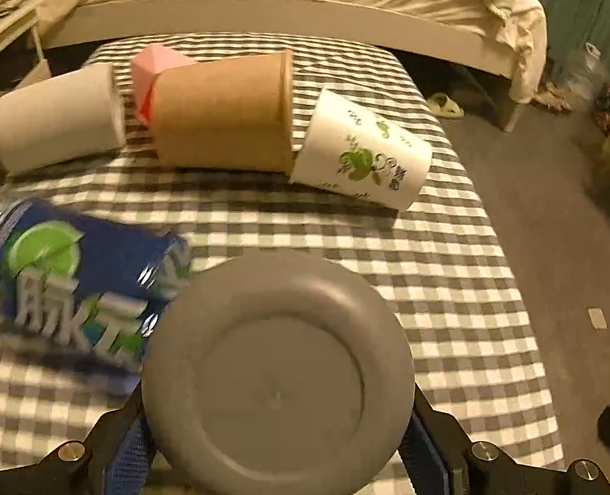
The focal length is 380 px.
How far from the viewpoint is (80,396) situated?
0.526 ft

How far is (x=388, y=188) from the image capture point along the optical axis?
0.784 ft

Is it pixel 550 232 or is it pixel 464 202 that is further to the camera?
pixel 550 232

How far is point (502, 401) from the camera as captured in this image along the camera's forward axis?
0.192 m

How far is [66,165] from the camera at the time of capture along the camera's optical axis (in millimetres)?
258

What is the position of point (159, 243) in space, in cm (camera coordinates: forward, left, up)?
(15.2, 6.1, 0.2)

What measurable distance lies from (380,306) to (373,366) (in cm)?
1.5

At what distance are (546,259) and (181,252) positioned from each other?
1.163m

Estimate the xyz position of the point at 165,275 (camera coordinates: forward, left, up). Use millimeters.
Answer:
(152, 58, -11)

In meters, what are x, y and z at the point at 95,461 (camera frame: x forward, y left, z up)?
(0.064, 0.045, -0.046)

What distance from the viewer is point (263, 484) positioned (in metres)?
0.074

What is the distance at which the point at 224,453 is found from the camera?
0.076m

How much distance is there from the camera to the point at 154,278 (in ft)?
0.465

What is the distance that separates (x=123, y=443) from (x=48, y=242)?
109 millimetres

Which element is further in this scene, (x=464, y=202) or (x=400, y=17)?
(x=400, y=17)

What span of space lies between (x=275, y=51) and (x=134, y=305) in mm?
380

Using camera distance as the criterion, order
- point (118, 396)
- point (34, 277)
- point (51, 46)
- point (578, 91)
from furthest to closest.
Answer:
1. point (578, 91)
2. point (51, 46)
3. point (118, 396)
4. point (34, 277)

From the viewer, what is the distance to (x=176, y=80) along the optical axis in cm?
21.8

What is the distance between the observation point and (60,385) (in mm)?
161

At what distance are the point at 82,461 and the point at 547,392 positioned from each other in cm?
25.1

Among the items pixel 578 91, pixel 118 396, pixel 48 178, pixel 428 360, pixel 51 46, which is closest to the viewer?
pixel 118 396

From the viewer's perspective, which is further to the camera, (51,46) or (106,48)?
(51,46)

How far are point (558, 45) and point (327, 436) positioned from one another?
3.649 m
